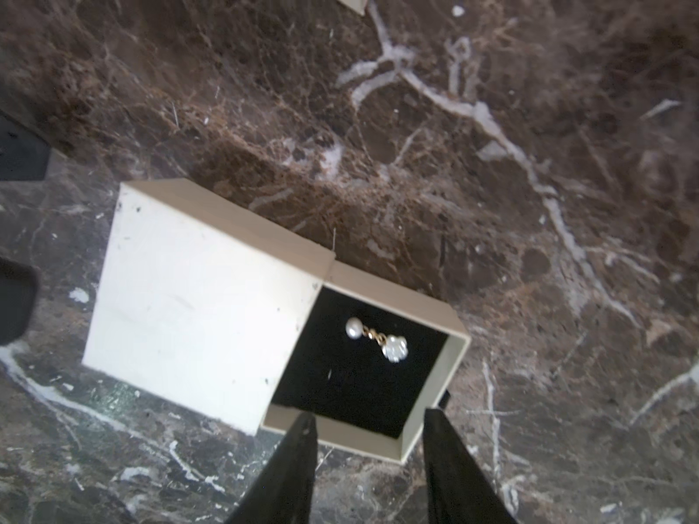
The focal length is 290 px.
Seen from the camera, of the surface at 301,470 and the surface at 248,195 the further one is the surface at 248,195.
Along the camera's viewing axis, the surface at 214,54 is 12.9 cm out.
In the real scene, the surface at 214,54 and the surface at 386,16 are separated by 7.4 cm, point to point.
The straight-line distance between the surface at 200,310 and the surface at 248,195 is 5.4 cm.
